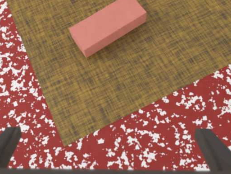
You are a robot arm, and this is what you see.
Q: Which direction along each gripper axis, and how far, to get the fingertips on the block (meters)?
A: Estimate: 0.001 m right, 0.005 m up and 0.197 m forward.
